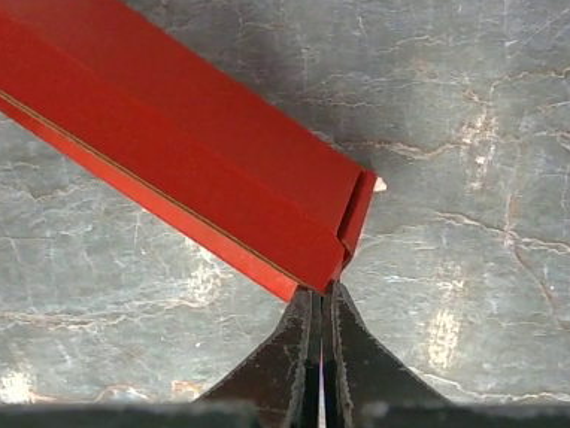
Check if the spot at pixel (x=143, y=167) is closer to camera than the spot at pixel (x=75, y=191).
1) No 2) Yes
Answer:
2
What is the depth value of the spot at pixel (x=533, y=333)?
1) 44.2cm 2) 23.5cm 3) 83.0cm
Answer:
2
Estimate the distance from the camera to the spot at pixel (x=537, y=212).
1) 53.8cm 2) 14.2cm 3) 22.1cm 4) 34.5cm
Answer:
3
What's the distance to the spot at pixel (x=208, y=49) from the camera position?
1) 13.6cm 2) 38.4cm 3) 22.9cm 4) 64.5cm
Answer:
3
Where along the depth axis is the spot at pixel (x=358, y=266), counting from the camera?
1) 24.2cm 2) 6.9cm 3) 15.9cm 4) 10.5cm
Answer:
1
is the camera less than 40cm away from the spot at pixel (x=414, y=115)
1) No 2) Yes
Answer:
2
